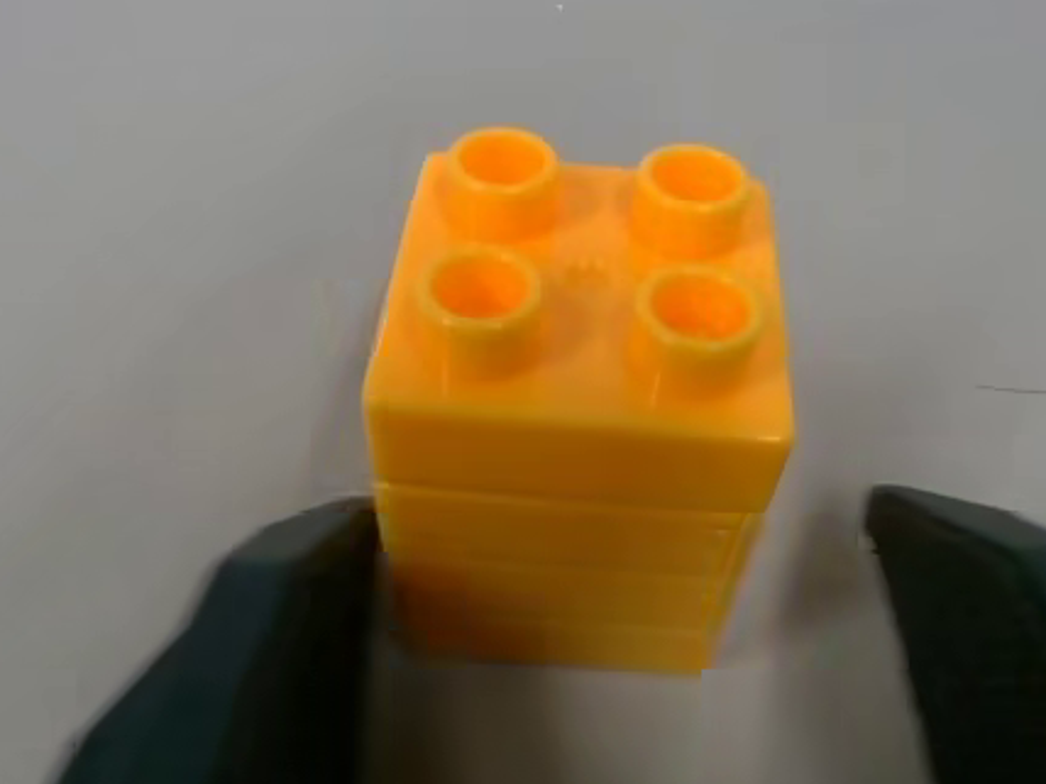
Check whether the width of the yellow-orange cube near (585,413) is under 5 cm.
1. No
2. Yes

2

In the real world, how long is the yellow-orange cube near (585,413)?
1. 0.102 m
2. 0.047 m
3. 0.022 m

2

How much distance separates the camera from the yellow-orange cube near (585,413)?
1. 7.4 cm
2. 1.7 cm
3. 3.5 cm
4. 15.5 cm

1

